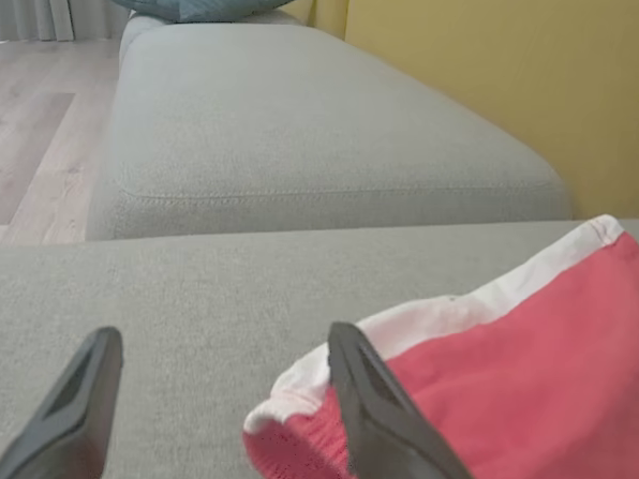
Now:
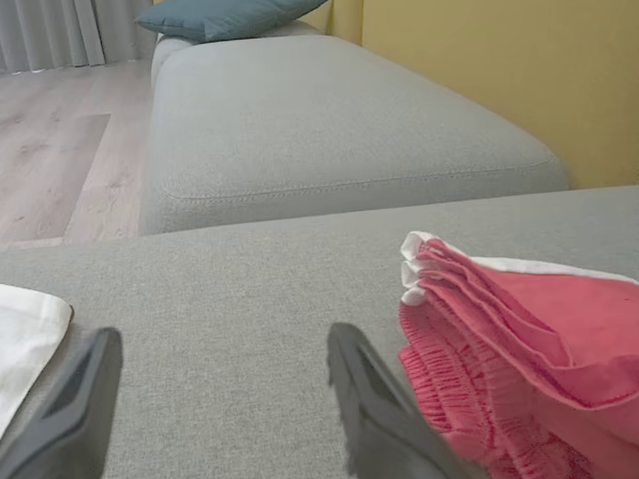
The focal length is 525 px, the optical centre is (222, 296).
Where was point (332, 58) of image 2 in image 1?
[316, 51]
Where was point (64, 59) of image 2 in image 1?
[31, 32]
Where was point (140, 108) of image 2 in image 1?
[107, 89]
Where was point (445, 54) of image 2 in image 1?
[437, 55]
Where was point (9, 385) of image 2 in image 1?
out of view
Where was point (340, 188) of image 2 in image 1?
[323, 196]
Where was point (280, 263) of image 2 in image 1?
[252, 297]
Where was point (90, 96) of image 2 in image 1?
[55, 73]
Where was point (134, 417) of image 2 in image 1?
out of view
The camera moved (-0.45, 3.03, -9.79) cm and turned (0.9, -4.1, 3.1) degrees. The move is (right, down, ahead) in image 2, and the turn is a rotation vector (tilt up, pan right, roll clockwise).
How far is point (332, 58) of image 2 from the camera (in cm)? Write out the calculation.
In image 1: (316, 51)
Lens distortion: small
With the camera's turn undone = (316, 51) rotated by (-0.9, 4.1, -3.1) degrees = (341, 52)
Shift in x = 341 - 332 = 9 px, too small to triangulate
Depth by eye: about 116.8 cm
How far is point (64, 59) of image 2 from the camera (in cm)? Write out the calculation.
In image 1: (31, 32)
Lens distortion: small
With the camera's turn undone = (31, 32) rotated by (-0.9, 4.1, -3.1) degrees = (61, 58)
Shift in x = 61 - 64 = -3 px, too small to triangulate
Depth by eye: about 354.3 cm
